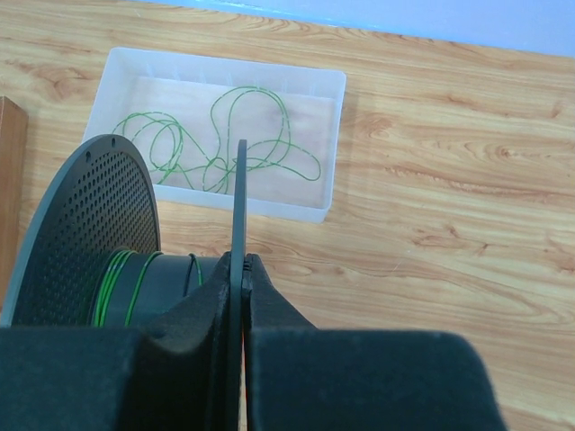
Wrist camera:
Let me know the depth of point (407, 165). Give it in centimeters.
around 48.8 cm
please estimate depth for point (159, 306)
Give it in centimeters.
around 16.5 cm
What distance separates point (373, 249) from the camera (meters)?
around 0.459 m
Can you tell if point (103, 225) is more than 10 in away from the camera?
no
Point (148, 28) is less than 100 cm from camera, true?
yes
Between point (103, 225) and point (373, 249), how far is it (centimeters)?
around 35.1 cm
